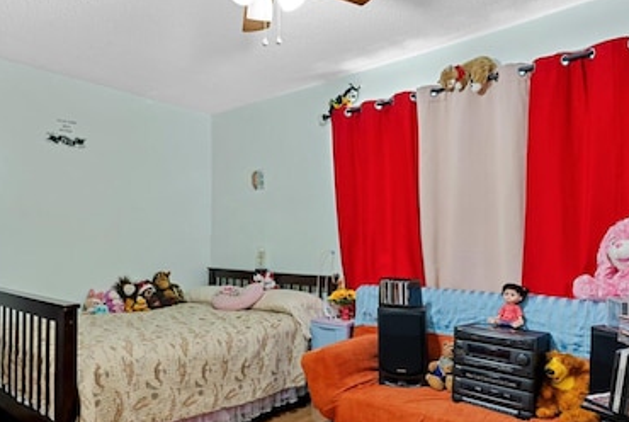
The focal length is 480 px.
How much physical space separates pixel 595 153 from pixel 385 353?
4.64 feet

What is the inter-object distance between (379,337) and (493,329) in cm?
57

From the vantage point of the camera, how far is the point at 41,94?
332 centimetres

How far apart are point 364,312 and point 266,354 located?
2.19ft

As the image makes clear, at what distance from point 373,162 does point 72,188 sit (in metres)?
2.19

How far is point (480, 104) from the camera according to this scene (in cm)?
284

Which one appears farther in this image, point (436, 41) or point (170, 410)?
point (436, 41)

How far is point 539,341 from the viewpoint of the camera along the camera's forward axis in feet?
7.35

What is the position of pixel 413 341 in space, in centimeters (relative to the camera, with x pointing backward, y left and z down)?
(-253, -52, 69)

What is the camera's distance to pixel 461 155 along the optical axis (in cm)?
287

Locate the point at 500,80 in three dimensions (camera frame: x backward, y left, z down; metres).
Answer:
(-2.76, -1.00, -0.70)

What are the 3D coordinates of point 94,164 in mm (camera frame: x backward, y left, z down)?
(-3597, 1688, -351)

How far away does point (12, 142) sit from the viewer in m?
3.17

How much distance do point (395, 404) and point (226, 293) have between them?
1.69m

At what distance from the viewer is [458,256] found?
2.87 m

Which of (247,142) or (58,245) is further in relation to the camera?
(247,142)

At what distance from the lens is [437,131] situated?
2.98m

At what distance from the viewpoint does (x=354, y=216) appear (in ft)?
11.0

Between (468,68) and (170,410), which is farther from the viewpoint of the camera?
(468,68)

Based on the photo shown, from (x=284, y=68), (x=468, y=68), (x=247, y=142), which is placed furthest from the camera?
(x=247, y=142)

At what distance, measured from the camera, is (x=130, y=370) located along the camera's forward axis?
219 centimetres

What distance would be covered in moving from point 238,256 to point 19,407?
2.21 m

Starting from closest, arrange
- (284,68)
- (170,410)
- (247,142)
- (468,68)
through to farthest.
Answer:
1. (170,410)
2. (468,68)
3. (284,68)
4. (247,142)
